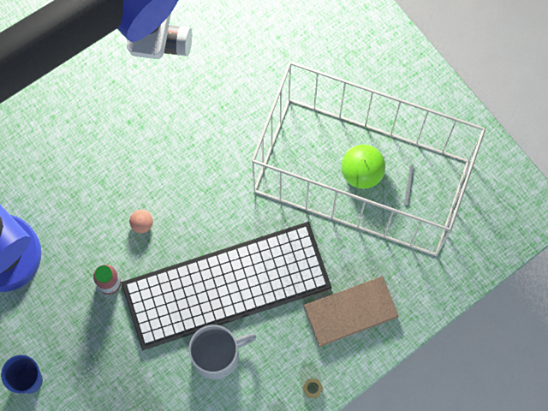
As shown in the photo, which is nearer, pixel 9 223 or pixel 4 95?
pixel 4 95

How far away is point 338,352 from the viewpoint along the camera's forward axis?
8.161ft

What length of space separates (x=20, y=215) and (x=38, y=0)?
0.422 metres

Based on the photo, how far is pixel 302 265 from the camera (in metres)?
2.509

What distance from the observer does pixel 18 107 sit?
2.599 m

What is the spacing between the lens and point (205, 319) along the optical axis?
8.162 ft

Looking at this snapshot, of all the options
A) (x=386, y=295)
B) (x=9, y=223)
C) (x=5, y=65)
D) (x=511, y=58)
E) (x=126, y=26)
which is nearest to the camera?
(x=5, y=65)

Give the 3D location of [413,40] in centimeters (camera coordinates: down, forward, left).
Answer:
(-31.2, 263.1, -26.4)

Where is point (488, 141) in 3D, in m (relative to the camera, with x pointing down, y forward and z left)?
(-0.119, 2.583, -0.399)

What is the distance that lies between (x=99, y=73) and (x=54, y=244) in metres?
0.338

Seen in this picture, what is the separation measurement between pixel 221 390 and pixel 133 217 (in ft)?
1.149

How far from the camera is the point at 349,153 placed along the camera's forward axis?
98.91 inches

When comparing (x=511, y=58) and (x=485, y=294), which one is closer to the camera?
(x=485, y=294)

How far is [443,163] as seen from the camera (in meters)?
2.572

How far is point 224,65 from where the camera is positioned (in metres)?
2.619

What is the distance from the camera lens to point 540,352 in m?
3.259

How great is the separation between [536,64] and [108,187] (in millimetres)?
1330

